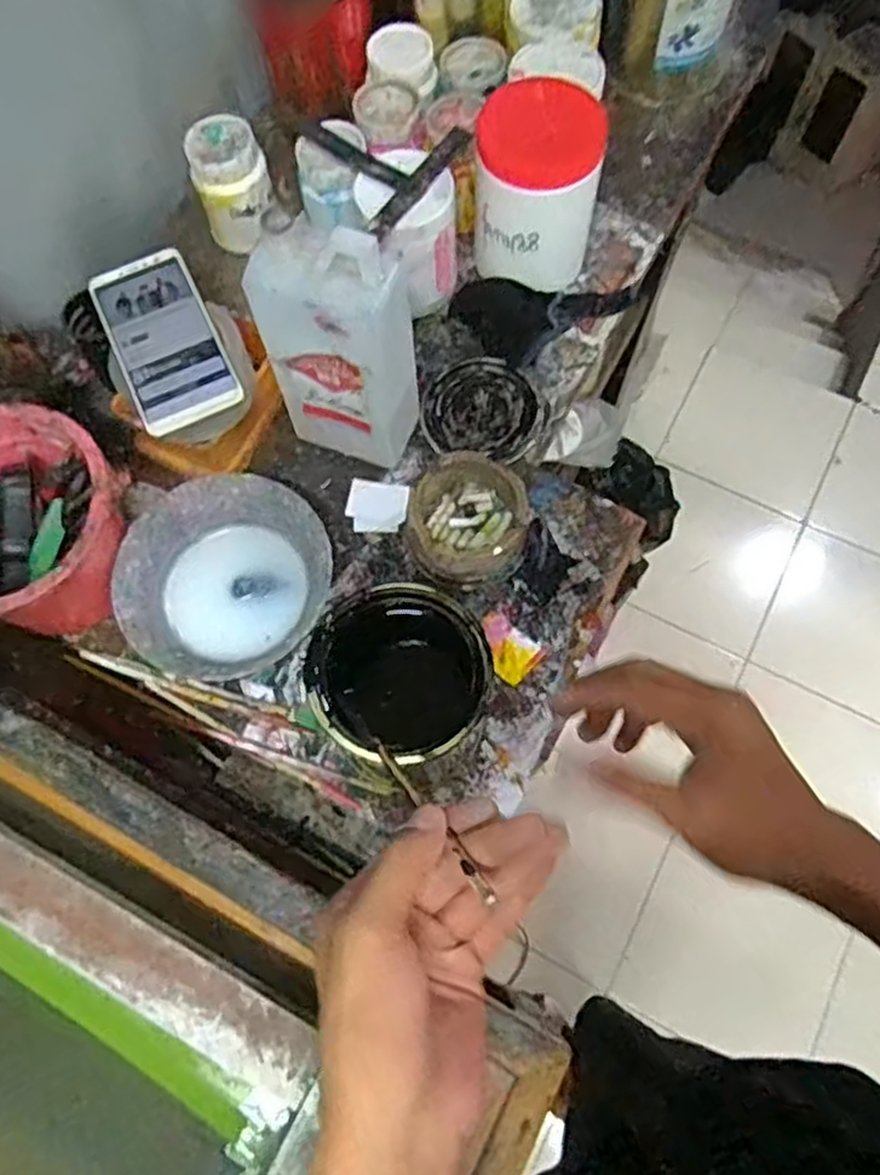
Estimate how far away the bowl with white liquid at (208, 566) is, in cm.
59.5
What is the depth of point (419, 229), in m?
0.641
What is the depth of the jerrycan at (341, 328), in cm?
57.4
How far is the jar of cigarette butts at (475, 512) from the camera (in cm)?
62.0
